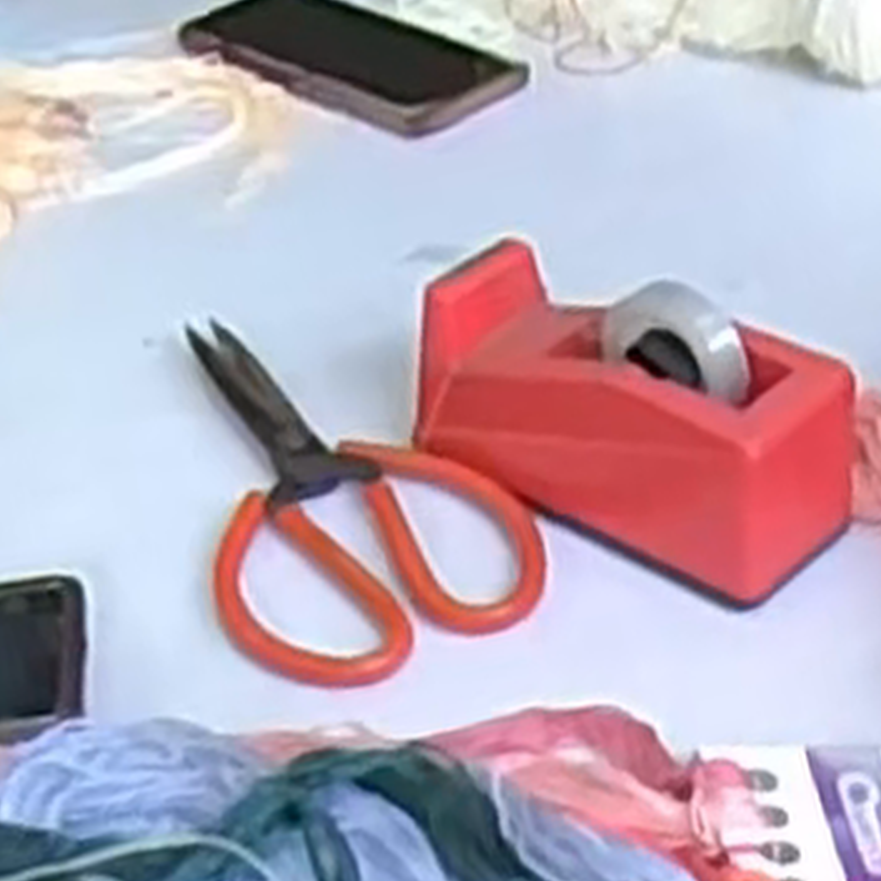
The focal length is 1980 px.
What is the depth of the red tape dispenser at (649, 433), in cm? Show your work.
Edge pixels: (417, 341), (853, 508)
Actual size ~ 15.4 cm
Size in pixels = sqrt((853 - 417)**2 + (508 - 341)**2) = 467 px
Distance = focal length * actual size / size in pixels = 1980 * 15.4 / 467 = 65.3 cm
